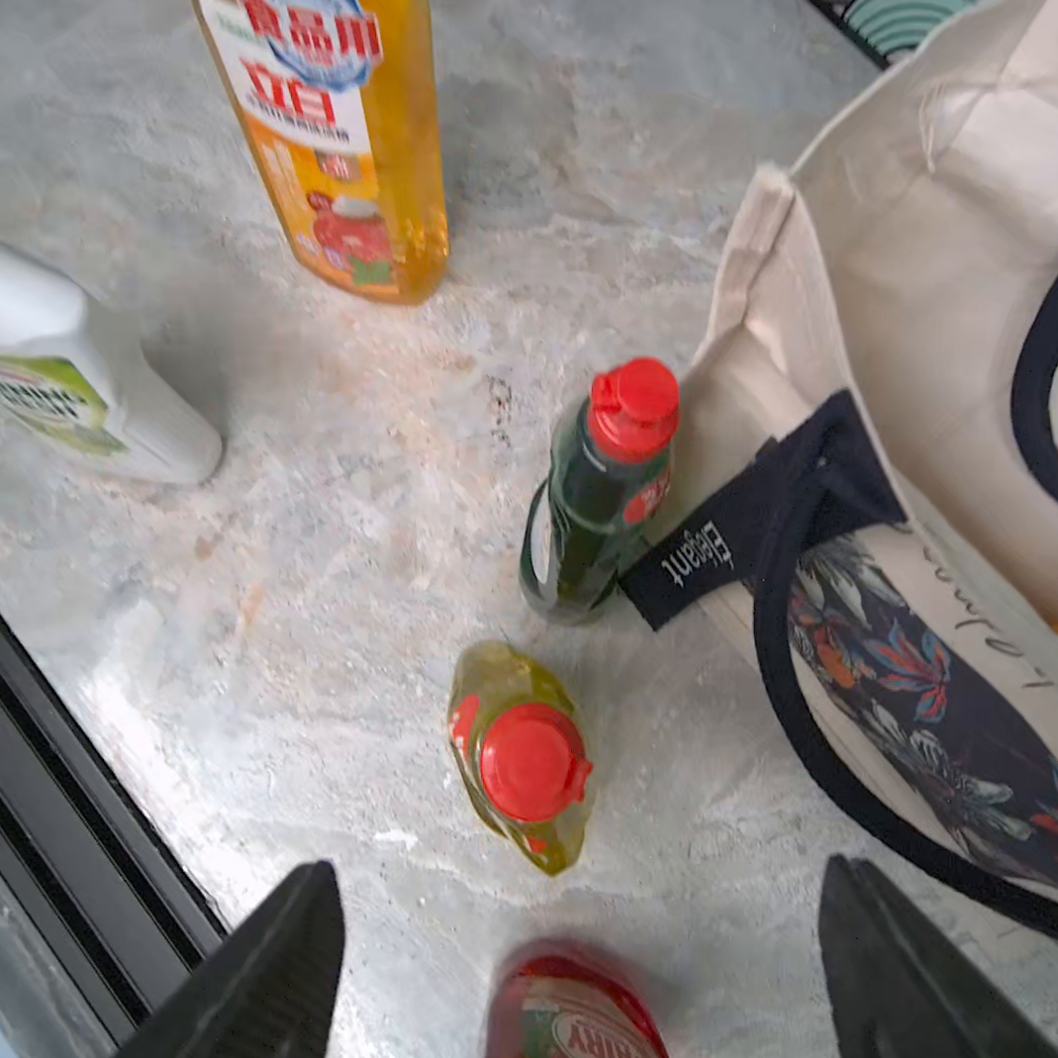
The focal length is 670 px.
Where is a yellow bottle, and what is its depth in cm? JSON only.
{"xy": [310, 5], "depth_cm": 25.5}
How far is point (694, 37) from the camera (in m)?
0.534
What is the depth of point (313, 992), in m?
0.082
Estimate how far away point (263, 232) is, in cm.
43.9
